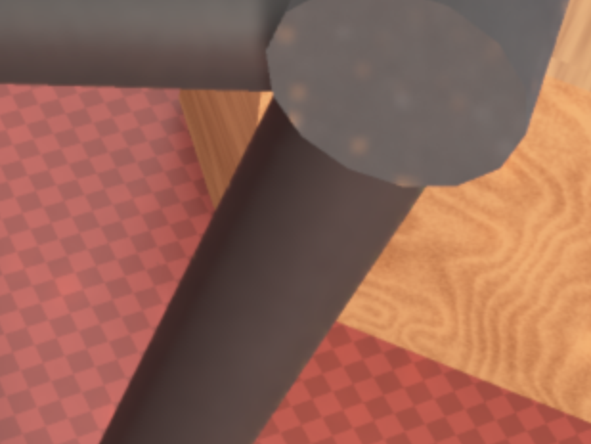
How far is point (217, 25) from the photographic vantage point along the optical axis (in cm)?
36.7

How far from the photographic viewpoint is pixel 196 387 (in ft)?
1.625

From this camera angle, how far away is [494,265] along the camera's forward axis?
36.76 inches

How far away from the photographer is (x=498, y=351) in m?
0.989

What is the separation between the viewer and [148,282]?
1.035 metres
